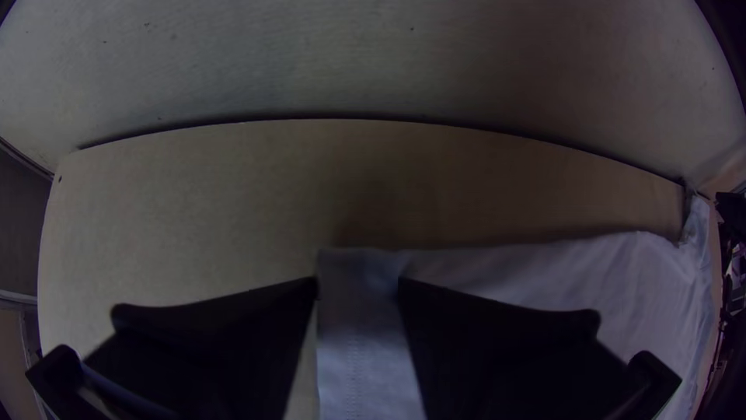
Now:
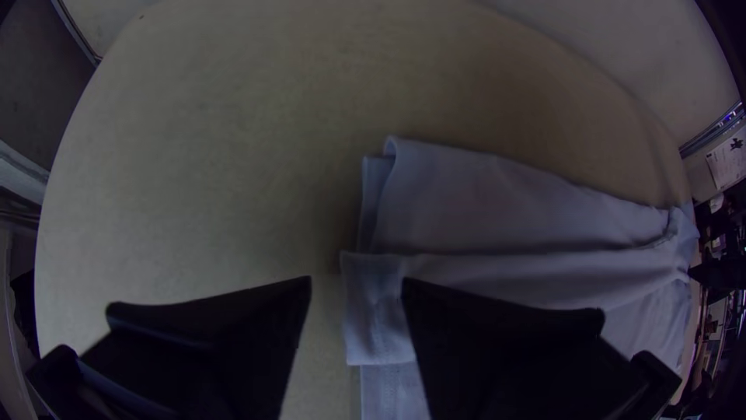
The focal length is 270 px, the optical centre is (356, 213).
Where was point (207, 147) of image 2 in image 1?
out of view
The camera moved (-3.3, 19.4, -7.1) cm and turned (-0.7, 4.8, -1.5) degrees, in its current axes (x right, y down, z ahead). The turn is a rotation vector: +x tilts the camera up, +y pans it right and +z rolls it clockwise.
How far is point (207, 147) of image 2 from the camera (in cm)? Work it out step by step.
In image 1: out of view, so can't triangulate
Depth by eye ≈ 14.5 cm
